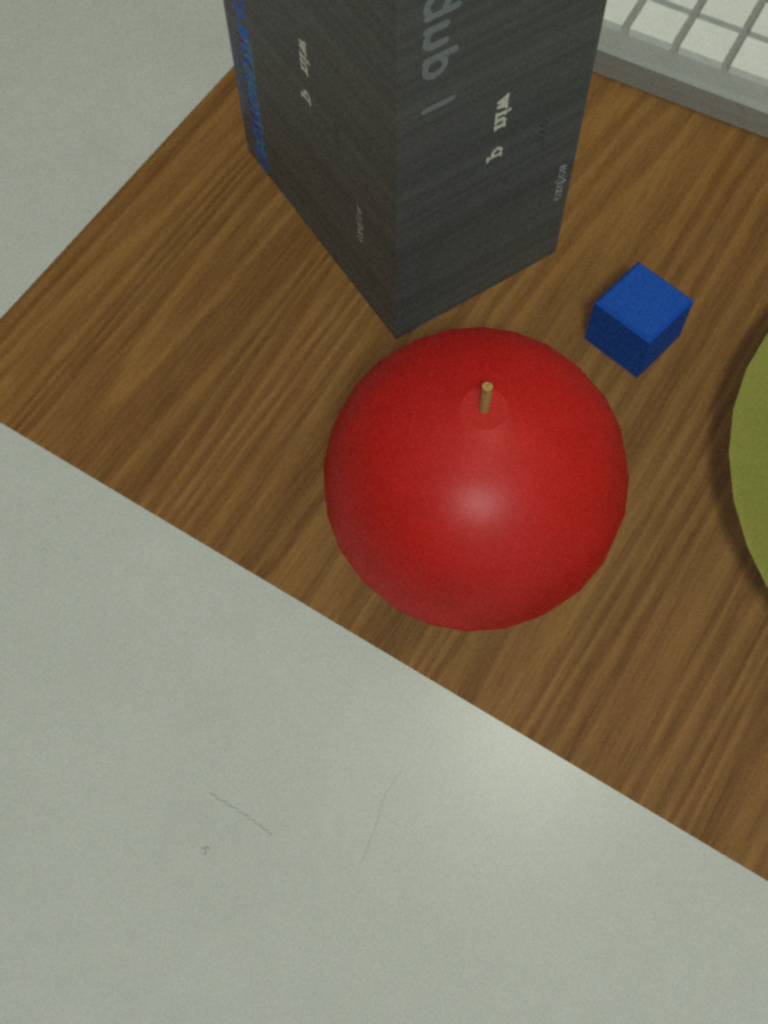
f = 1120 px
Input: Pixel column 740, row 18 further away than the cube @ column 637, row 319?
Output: Yes.
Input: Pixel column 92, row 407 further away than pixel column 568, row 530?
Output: Yes.
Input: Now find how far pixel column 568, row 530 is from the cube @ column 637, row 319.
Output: Approx. 101 millimetres.
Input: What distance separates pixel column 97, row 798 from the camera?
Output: Approx. 301 millimetres.
